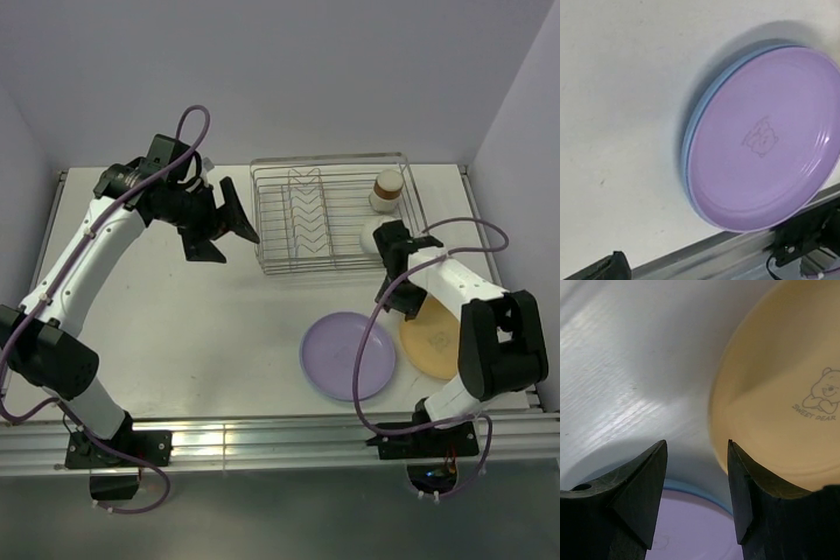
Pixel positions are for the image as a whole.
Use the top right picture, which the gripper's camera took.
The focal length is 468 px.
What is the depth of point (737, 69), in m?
0.403
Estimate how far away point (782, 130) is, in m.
0.499
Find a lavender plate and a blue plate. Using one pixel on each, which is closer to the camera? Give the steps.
Lavender plate: pixel (767, 136), depth ≈ 48.9 cm
Blue plate: pixel (689, 145), depth ≈ 41.1 cm
Compare the depths: 41.1 < 48.9
Answer: blue plate
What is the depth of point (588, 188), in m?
0.394
